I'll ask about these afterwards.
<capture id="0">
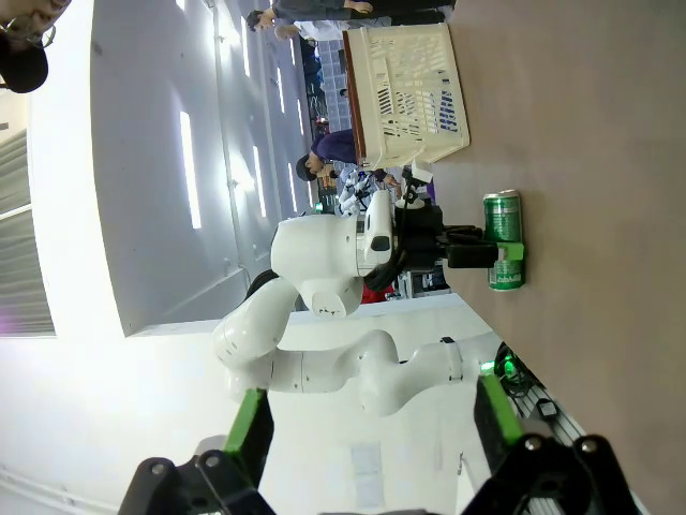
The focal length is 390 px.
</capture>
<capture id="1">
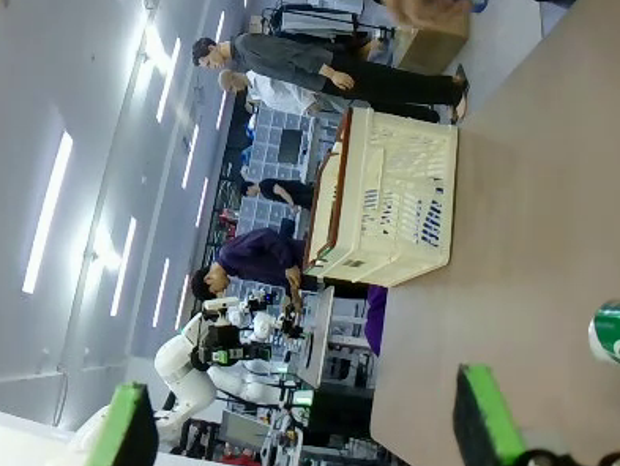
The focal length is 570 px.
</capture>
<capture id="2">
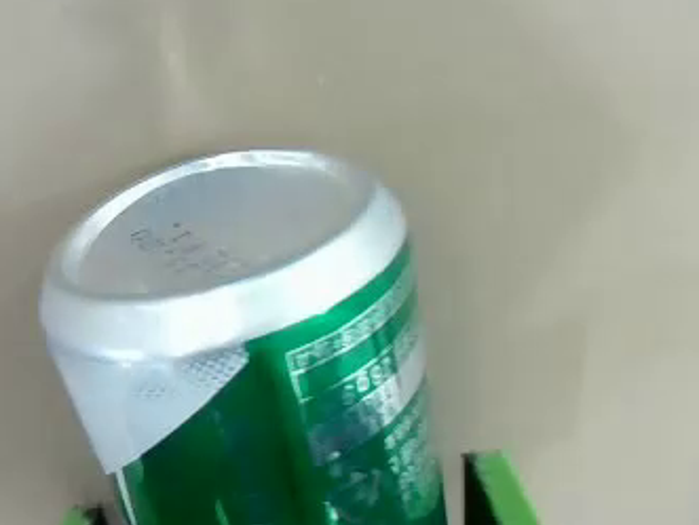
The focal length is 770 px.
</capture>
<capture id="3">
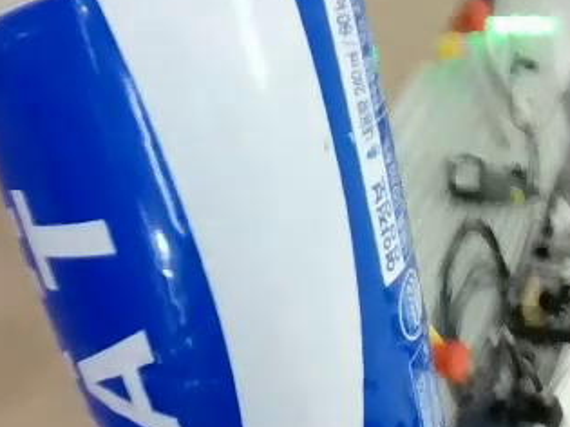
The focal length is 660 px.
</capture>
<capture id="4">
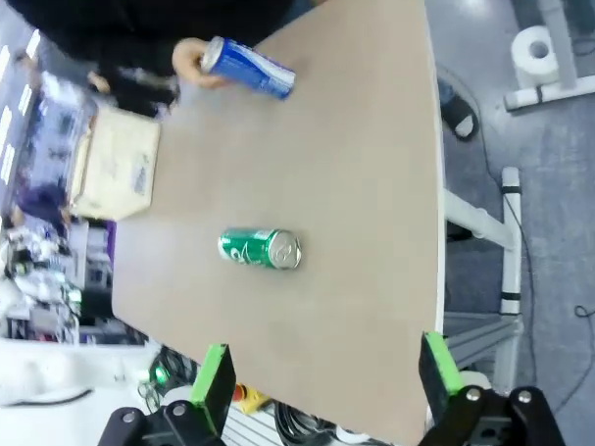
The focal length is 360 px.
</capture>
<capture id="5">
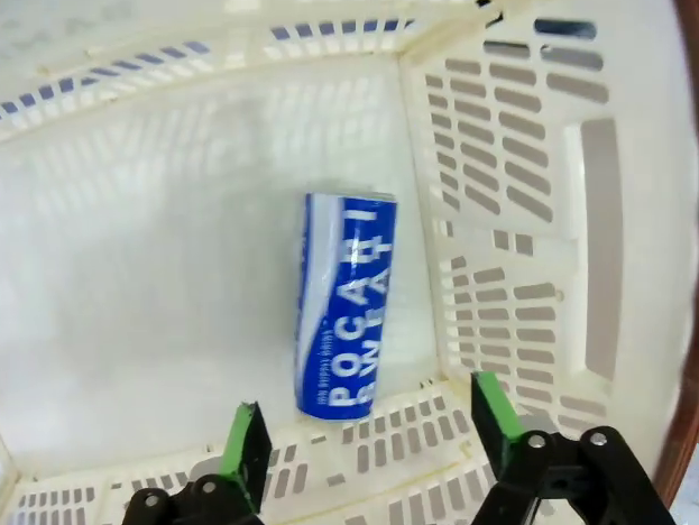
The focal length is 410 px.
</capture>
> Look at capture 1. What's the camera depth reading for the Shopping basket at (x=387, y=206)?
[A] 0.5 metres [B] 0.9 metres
[B] 0.9 metres
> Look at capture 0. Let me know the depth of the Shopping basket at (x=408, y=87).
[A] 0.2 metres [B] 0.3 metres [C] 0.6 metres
[C] 0.6 metres
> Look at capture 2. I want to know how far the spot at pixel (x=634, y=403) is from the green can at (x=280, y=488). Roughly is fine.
0.1 metres
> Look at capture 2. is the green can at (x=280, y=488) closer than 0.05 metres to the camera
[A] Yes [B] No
[B] No
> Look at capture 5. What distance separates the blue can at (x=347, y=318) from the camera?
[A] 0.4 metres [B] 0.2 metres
[B] 0.2 metres
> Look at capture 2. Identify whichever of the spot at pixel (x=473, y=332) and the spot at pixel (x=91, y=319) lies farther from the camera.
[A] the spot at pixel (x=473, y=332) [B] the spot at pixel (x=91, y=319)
[A] the spot at pixel (x=473, y=332)
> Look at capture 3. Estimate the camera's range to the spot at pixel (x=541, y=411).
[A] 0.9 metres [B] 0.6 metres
[A] 0.9 metres
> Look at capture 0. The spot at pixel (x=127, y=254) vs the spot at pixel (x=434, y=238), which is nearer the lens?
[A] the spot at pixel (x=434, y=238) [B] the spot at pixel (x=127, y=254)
[A] the spot at pixel (x=434, y=238)
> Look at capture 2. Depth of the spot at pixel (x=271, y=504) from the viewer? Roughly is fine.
0.1 metres
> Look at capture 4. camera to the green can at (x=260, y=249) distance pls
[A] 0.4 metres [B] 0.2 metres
[A] 0.4 metres
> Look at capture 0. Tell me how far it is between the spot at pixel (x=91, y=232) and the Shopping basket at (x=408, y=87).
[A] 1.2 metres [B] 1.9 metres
[B] 1.9 metres
